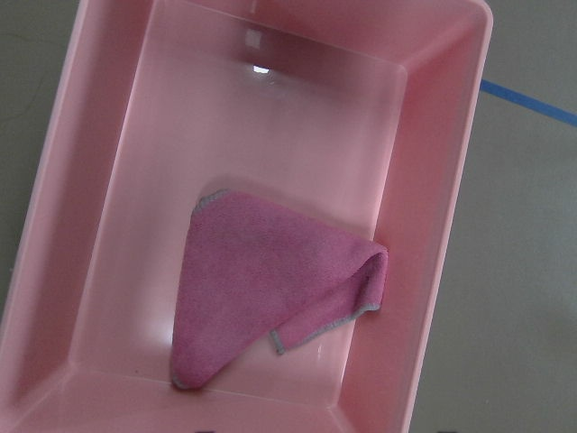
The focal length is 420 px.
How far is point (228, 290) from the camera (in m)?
0.33
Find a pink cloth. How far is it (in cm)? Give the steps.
Pixel: (265, 268)
Edge pixels: (179, 285), (364, 311)
Size in pixels = sqrt((364 - 179)^2 + (311 - 285)^2) = 187 px
Physical size ≈ 14.7 cm
Depth = focal length * physical size / size in pixels = 420 * 14.7 / 187 = 33.0 cm
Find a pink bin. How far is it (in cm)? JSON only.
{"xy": [331, 110], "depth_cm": 35.7}
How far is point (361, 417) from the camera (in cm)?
31.6
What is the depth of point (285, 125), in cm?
35.1
